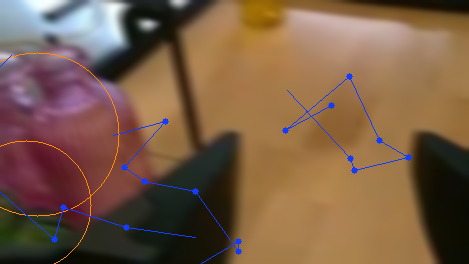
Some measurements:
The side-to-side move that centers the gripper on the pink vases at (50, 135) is fourteen centimetres to the left.
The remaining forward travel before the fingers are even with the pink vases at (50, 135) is thirteen centimetres.
